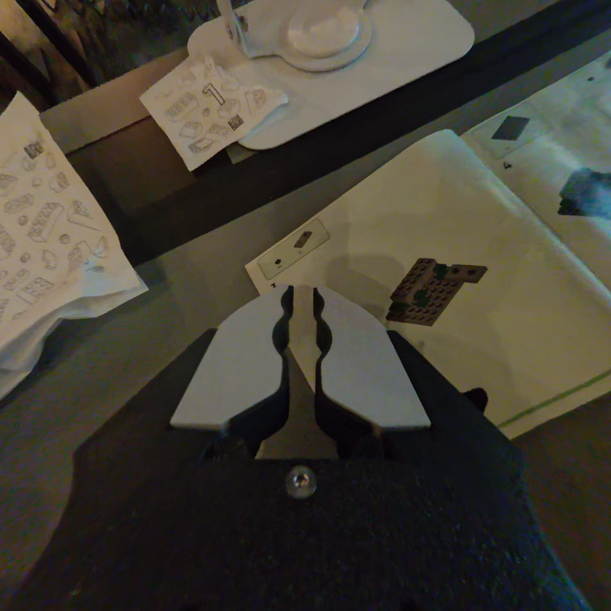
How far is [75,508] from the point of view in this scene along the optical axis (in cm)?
4.8

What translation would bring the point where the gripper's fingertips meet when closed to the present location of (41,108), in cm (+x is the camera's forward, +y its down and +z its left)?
(110.6, -95.4, 128.4)

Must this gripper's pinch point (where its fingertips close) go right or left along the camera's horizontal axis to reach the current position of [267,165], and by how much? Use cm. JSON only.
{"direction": "left", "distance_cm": 3.0}

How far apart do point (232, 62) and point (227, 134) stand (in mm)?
82

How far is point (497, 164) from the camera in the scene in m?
0.188

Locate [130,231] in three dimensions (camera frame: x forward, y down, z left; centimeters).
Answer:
(20.8, -6.0, 14.2)

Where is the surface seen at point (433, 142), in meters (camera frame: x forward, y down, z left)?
(0.168, -0.107, -0.084)

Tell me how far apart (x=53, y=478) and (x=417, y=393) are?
0.775ft

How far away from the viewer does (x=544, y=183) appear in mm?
181

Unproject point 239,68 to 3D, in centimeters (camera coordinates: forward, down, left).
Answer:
(23.2, -21.5, 6.0)

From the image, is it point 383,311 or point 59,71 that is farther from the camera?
point 59,71

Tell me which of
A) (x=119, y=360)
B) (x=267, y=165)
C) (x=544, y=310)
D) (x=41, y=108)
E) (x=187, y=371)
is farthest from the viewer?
(x=41, y=108)

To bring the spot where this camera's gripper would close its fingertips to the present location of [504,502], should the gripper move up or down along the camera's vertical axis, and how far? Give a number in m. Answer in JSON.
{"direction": "down", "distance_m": 0.048}

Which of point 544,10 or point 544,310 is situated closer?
point 544,310

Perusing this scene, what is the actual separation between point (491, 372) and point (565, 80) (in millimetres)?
243

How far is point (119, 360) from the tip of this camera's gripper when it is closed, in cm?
14.6

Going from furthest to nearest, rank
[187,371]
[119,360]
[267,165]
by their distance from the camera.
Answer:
[267,165] > [119,360] > [187,371]

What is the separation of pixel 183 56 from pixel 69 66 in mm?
1786

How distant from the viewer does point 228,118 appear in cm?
21.7

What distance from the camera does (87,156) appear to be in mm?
230

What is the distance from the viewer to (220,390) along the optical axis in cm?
7.1

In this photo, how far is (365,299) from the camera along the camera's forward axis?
0.166m

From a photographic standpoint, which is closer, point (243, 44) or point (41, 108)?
point (243, 44)

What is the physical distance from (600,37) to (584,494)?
1.130 ft

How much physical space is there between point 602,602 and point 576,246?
0.196 m

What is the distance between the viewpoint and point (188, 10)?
4.304 feet

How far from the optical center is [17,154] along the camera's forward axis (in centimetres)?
19.3
